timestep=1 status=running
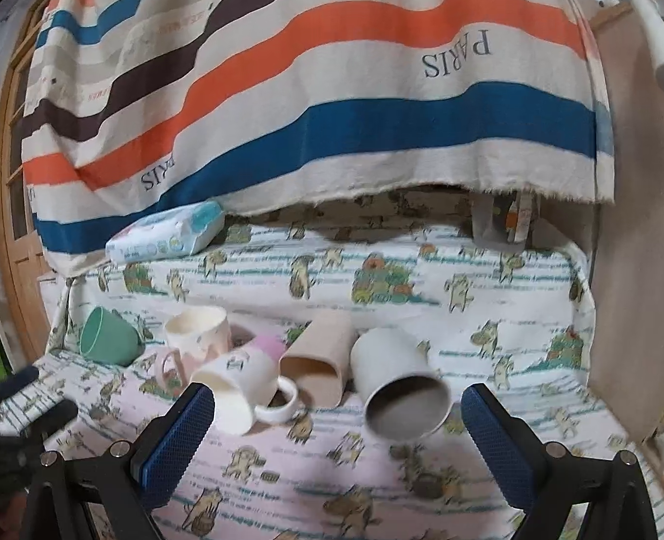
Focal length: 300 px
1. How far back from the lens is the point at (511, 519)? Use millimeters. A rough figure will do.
roughly 137 mm
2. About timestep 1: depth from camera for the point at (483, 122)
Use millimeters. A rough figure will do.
roughly 253 mm
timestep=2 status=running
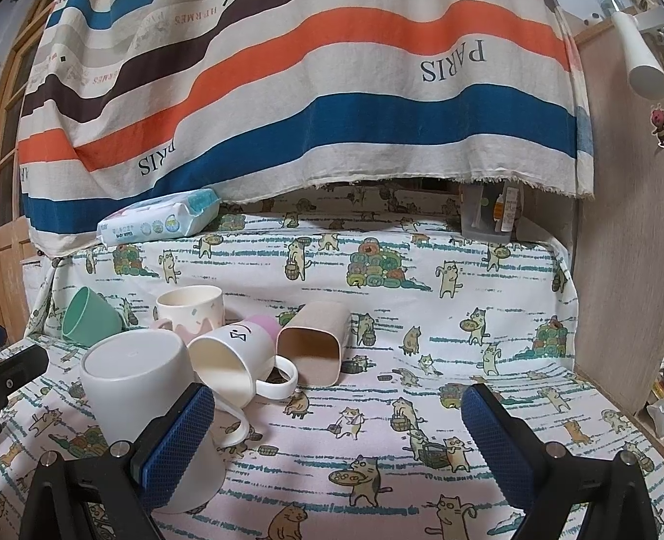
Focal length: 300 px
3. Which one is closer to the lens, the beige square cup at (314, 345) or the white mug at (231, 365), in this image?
the white mug
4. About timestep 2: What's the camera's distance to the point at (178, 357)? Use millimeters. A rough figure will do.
roughly 149 mm
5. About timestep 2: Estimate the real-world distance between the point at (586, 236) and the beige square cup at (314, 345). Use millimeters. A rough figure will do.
roughly 408 mm
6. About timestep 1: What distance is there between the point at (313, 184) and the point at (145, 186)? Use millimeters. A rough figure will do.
roughly 370 mm
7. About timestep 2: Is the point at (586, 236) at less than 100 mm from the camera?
no
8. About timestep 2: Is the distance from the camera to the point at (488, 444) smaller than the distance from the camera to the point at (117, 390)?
yes
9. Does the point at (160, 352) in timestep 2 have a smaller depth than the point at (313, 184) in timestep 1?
yes
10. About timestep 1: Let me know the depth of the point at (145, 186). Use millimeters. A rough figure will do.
roughly 476 mm
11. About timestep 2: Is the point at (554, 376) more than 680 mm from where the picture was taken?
no
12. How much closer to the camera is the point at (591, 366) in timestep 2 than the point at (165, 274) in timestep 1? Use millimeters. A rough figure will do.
134 mm
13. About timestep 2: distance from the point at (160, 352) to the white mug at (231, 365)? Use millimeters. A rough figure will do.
roughly 130 mm
